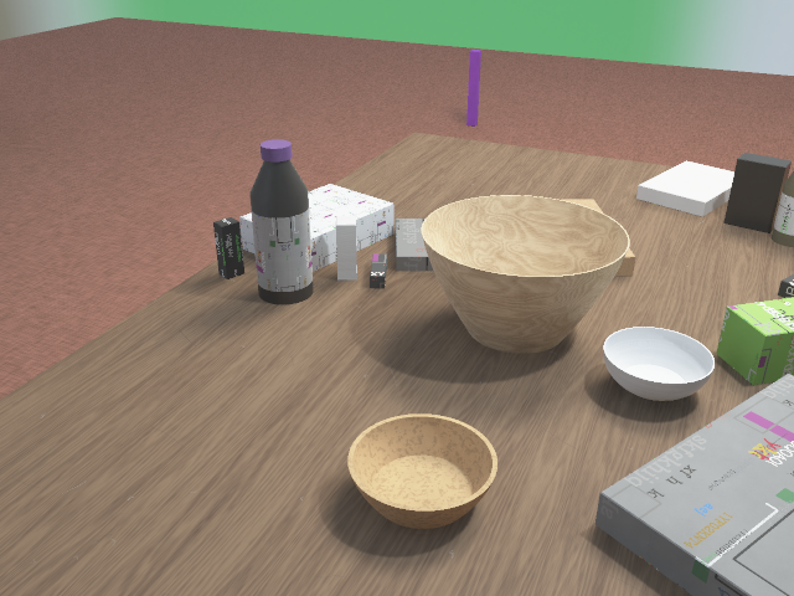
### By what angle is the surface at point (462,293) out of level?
67 deg

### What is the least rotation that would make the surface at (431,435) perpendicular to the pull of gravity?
63 deg

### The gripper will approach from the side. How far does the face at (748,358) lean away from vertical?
0 deg

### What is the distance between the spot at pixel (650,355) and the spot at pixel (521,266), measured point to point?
17.0cm

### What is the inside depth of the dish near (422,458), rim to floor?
2.6cm

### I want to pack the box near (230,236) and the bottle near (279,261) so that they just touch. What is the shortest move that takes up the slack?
3.8cm

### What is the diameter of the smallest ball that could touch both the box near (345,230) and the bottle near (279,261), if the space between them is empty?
3.1cm

